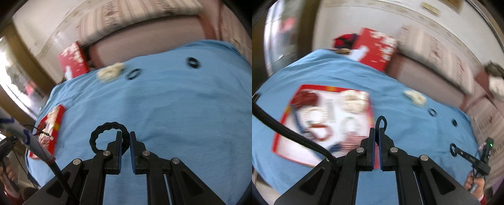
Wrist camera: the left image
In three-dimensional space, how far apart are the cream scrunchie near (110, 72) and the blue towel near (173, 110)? Roughly 28.5 centimetres.
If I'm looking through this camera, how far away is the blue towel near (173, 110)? Roughly 18.3 centimetres.
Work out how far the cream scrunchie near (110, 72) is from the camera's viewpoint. Roughly 36.8 centimetres.
